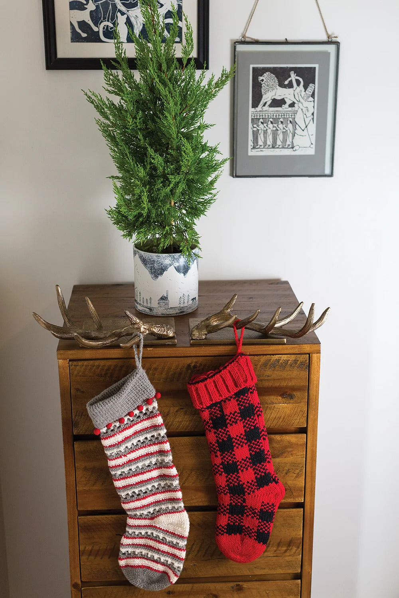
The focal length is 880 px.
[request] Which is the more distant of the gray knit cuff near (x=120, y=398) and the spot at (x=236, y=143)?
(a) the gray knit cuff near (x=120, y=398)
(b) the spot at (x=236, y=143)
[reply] (b) the spot at (x=236, y=143)
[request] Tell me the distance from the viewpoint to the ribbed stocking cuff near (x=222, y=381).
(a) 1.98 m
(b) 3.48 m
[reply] (a) 1.98 m
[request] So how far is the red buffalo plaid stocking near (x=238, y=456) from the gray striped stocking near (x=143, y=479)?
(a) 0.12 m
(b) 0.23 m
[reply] (b) 0.23 m
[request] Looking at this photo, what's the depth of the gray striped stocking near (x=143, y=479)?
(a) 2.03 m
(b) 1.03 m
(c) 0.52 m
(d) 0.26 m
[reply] (a) 2.03 m
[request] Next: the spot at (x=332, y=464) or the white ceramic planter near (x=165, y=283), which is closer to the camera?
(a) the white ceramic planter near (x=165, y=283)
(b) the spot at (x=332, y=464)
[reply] (a) the white ceramic planter near (x=165, y=283)
